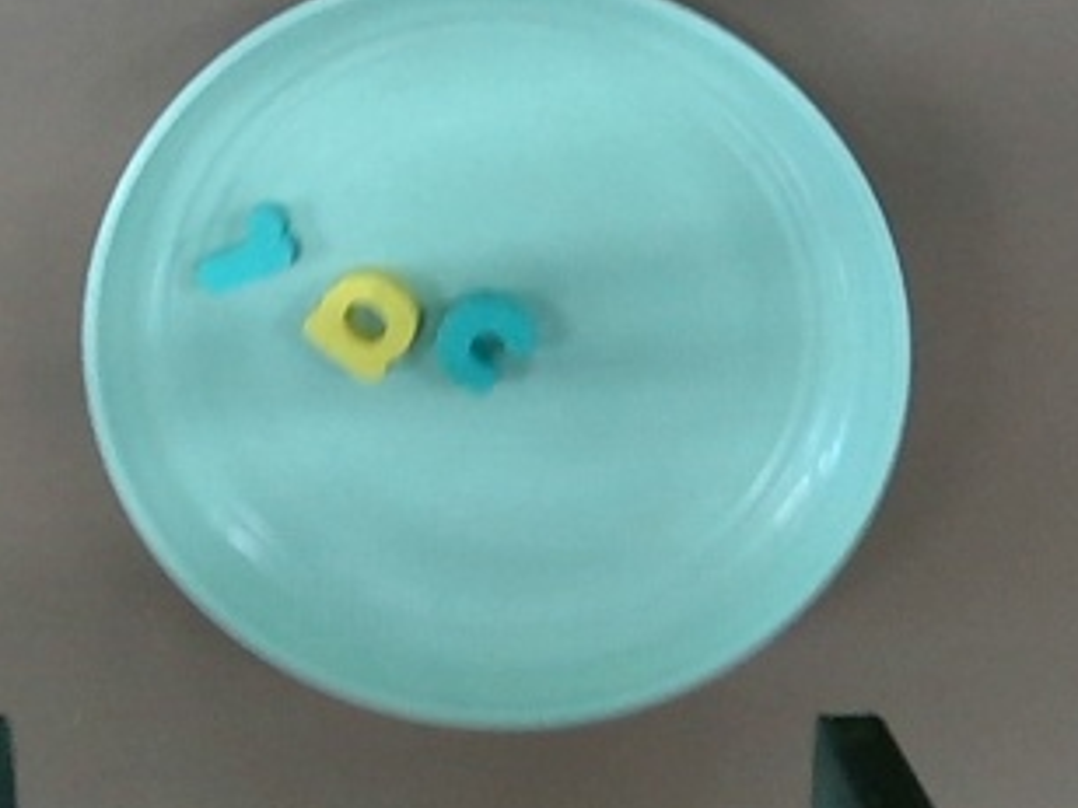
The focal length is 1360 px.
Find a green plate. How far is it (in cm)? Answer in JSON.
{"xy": [558, 547], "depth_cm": 35.3}
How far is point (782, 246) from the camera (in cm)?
32.3
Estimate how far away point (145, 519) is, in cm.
33.4
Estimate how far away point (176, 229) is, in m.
0.321
